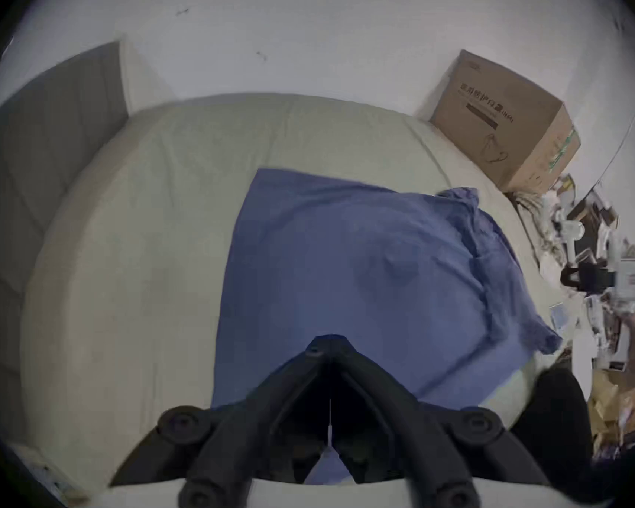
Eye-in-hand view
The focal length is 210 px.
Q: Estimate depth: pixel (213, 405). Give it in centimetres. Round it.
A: 18 centimetres
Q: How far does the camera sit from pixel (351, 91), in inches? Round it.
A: 29 inches
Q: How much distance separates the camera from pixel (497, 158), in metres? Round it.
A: 0.60 metres
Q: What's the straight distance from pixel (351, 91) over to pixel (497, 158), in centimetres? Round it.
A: 70 centimetres
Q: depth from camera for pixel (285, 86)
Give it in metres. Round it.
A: 0.68 metres
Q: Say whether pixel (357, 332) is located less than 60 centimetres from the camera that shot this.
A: yes
